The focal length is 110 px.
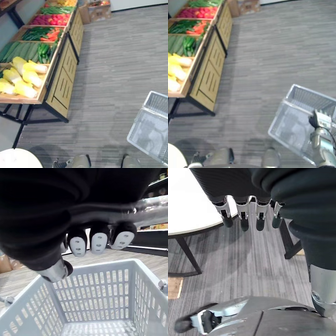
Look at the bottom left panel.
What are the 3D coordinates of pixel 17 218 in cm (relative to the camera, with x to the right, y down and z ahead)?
(-3.0, -1.5, 4.7)

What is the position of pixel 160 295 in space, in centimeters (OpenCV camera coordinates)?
(9.0, 5.1, 12.6)

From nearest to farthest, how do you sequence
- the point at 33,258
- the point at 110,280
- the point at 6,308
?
the point at 33,258, the point at 6,308, the point at 110,280

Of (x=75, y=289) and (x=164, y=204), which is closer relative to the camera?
(x=164, y=204)

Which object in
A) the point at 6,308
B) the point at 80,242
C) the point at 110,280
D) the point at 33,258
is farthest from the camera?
the point at 110,280

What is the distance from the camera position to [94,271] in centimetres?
28.1

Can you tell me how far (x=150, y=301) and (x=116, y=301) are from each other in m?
0.15

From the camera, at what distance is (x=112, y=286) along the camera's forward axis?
286mm

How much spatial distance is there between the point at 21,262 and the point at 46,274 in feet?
0.08

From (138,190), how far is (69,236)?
2.03 inches

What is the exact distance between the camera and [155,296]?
0.451 ft

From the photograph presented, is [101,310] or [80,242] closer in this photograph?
[80,242]

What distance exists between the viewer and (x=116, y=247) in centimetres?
9.6

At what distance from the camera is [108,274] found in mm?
282

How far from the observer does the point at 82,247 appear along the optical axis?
8.6 centimetres

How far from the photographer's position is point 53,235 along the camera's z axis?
5.8cm

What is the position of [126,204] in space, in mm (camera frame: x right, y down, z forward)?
(28, -31, 72)

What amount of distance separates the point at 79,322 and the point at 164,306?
0.28 meters

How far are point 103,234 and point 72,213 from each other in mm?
25

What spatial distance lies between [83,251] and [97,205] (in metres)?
0.04

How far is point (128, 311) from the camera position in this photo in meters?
0.30

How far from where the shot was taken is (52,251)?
0.06 metres

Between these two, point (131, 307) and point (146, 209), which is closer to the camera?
point (146, 209)
